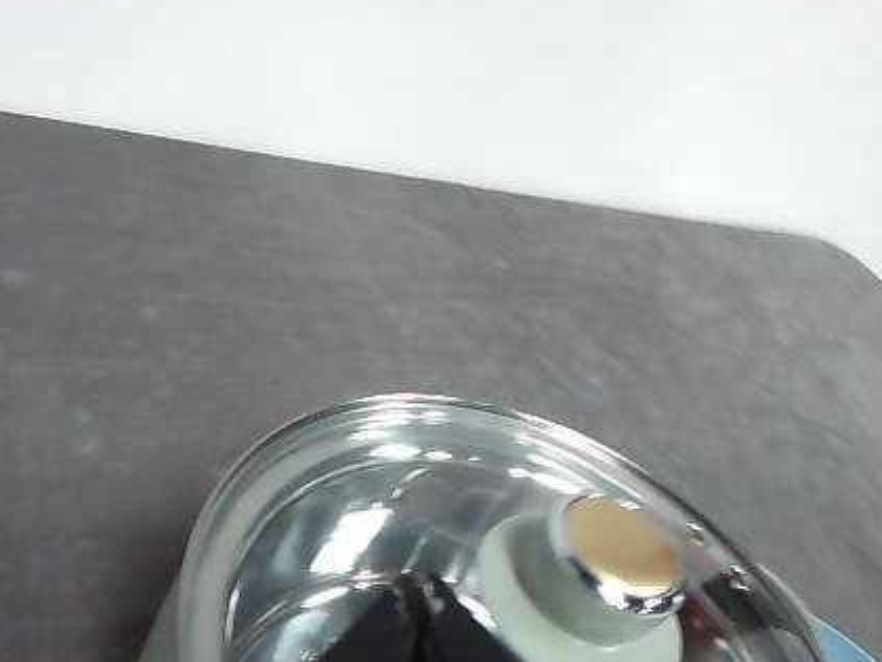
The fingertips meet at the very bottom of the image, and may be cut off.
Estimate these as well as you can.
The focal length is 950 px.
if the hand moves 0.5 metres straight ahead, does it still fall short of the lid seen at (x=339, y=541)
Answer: Nope
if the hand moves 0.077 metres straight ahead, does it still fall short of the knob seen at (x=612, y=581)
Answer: Yep
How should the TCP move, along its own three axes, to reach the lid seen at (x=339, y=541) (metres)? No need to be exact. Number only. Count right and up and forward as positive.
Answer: (-0.03, -0.10, 0.22)
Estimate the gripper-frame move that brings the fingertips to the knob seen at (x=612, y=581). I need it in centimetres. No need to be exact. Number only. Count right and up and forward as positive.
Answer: (5, -7, 13)
